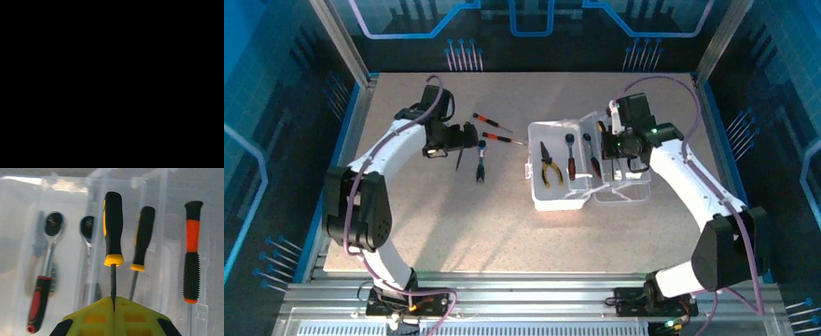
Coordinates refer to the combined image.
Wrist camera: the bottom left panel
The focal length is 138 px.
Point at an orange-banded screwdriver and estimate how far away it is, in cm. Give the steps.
Location: (192, 259)
Edge pixels: (190, 303), (193, 201)
Size in pixels = √((193 − 190)² + (303 − 201)²) = 102 px
Actual size ≈ 9.5 cm
Depth = focal length × actual size / size in pixels = 138 × 9.5 / 102 = 12.9 cm
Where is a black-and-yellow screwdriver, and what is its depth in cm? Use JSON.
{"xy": [112, 235], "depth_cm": 9.8}
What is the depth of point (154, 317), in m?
0.063
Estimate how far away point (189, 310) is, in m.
0.230
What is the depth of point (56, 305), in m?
0.245
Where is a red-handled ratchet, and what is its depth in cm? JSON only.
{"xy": [43, 287], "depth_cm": 16.1}
